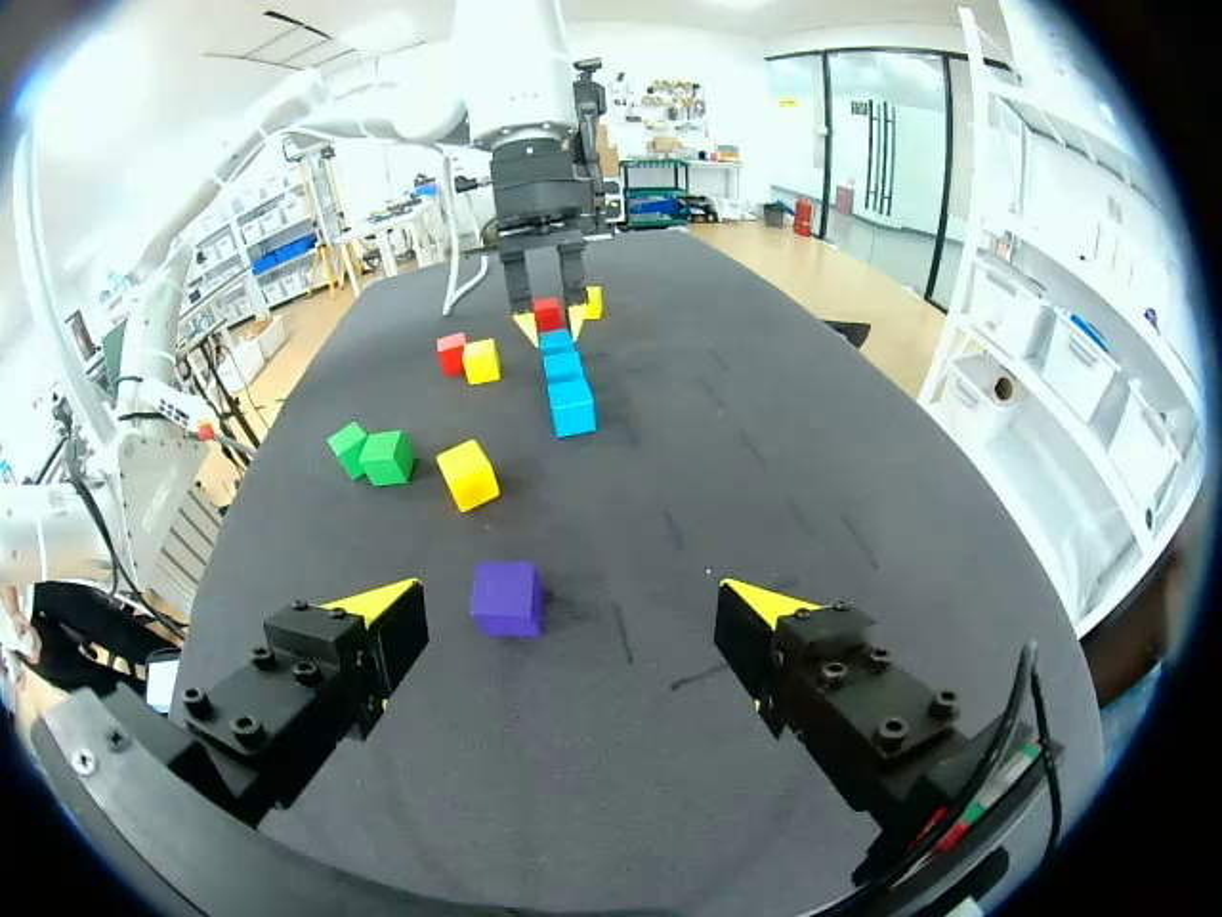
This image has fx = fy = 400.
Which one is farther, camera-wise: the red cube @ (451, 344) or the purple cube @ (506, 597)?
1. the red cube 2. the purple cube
1
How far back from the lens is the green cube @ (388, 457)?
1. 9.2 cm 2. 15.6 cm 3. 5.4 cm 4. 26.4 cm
4
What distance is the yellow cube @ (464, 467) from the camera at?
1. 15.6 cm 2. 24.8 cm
2
